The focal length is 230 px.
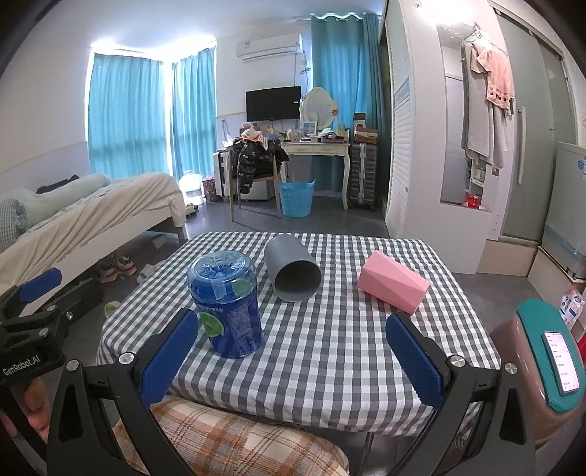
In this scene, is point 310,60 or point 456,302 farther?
point 310,60

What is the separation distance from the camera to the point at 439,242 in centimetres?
114.6

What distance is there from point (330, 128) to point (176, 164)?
2.601m

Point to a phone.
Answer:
(562, 363)

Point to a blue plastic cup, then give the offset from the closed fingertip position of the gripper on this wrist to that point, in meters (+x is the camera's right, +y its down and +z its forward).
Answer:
[227,306], offset (-0.061, 0.018, 0.066)

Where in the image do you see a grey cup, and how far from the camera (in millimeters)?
(293,273), 371 millimeters

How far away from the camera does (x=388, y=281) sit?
11.23 inches

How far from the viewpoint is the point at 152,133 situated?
2.710 metres

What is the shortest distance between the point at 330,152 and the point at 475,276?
5.835ft

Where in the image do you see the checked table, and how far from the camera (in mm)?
[330, 352], 239 mm

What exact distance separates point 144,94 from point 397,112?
344.1cm

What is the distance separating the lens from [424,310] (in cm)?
28.6

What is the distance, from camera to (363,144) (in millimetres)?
2047

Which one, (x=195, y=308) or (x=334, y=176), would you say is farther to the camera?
(x=334, y=176)

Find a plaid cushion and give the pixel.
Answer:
(227, 439)

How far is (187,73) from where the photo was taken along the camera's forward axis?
2586mm

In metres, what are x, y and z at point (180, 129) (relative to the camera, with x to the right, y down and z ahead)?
(-1.880, -1.937, 3.056)

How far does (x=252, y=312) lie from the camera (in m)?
0.220

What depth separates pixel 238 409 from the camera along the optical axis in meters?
0.186

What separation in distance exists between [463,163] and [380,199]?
1396 millimetres

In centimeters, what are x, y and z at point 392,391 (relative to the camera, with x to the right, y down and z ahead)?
(10.2, 14.9, 18.0)

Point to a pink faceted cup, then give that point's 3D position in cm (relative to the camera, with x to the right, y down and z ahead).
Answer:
(392, 284), at (13.4, 5.1, 28.1)

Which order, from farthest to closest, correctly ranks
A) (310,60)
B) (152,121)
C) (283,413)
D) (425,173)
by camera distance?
1. (152,121)
2. (310,60)
3. (425,173)
4. (283,413)
